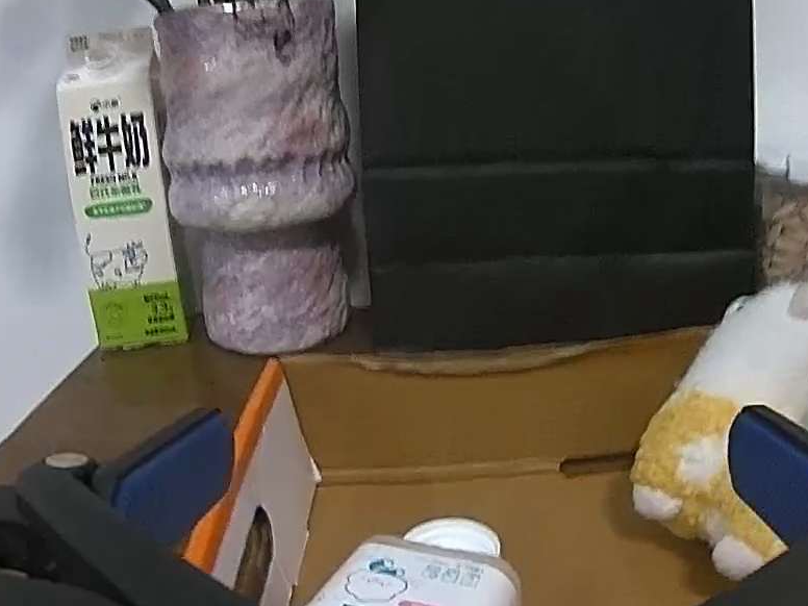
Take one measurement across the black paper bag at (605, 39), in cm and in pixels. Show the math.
True size ≈ 24.8 cm
Endpoints: (358, 47), (752, 35)
Size in pixels = √((752 − 358)² + (47 − 35)²) = 394 px
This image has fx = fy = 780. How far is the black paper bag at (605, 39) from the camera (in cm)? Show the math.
Distance from the camera = focal length × true size / size in pixels = 780 × 24.8 / 394 = 49.1 cm
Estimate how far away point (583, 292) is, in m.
0.507
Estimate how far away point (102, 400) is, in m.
0.459
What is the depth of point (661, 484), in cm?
29.0
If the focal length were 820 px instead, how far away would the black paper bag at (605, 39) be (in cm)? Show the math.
Distance from the camera = focal length × true size / size in pixels = 820 × 24.8 / 394 = 51.6 cm
